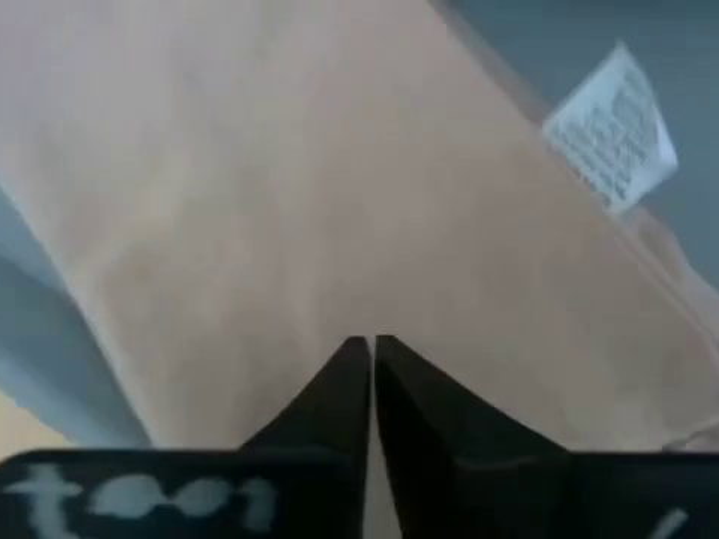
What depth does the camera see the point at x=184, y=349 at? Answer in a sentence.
From where the picture was taken, the point at x=184, y=349 is about 130 millimeters away.
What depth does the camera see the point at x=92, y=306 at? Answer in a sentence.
From where the picture was taken, the point at x=92, y=306 is about 135 millimeters away.
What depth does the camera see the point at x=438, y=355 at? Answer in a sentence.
From where the picture was taken, the point at x=438, y=355 is about 119 millimeters away.
